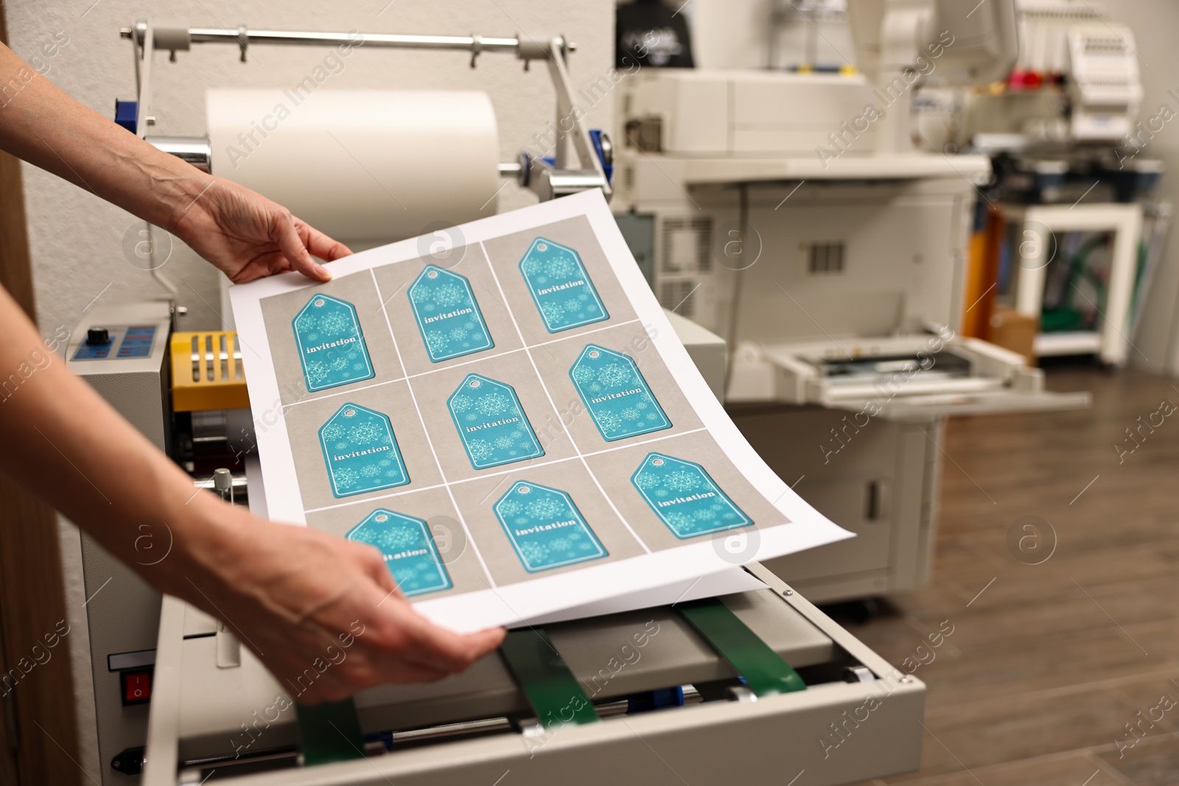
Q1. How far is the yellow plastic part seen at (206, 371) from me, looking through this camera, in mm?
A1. 1248

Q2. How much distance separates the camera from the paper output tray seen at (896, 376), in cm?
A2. 216.6

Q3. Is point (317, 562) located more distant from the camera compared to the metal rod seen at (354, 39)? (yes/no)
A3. no

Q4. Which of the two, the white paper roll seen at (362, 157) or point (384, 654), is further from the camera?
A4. white paper roll seen at (362, 157)

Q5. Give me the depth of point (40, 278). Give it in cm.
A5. 166.2

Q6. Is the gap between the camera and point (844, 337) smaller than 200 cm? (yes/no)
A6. no

